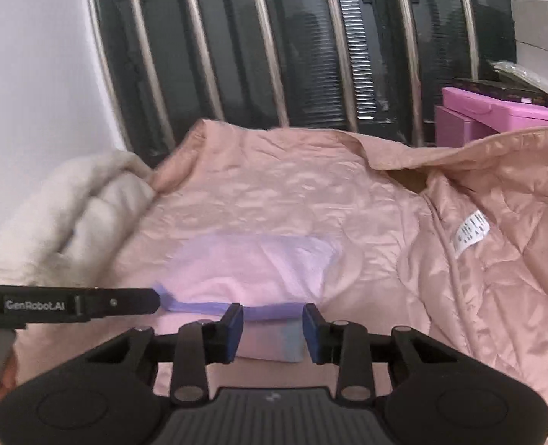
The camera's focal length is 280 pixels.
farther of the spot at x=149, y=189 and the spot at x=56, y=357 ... spot at x=149, y=189
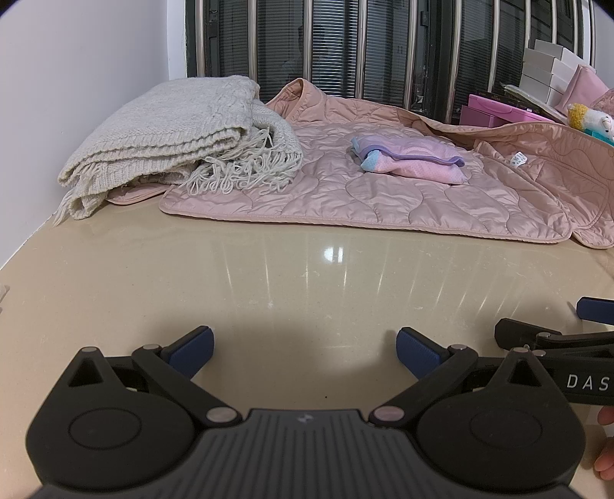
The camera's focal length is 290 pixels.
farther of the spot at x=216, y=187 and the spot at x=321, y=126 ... spot at x=321, y=126
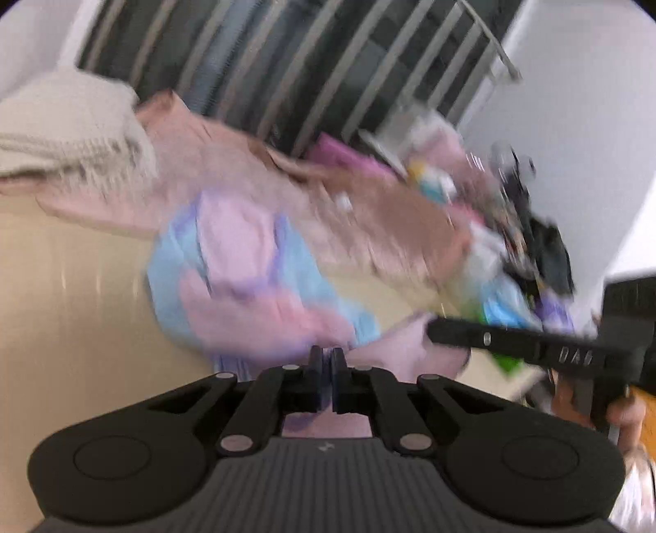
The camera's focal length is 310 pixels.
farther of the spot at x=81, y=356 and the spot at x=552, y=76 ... spot at x=552, y=76
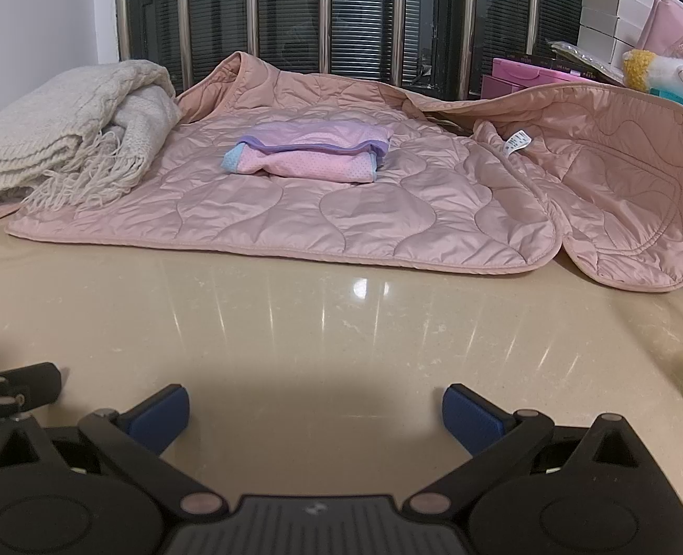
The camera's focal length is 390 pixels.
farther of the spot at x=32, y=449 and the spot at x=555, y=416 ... spot at x=555, y=416
